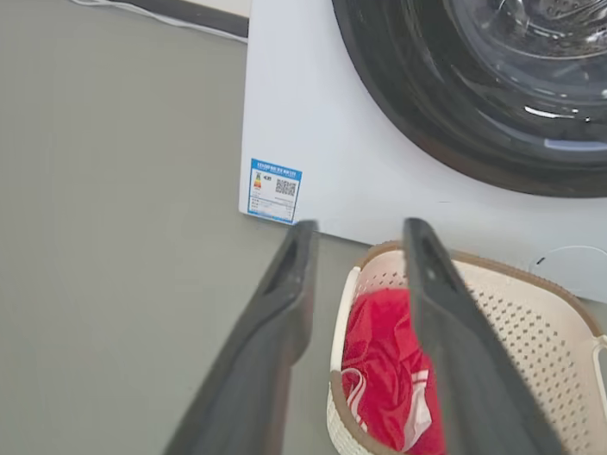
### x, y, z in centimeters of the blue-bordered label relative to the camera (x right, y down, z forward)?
(-13.1, -2.4, 60.1)

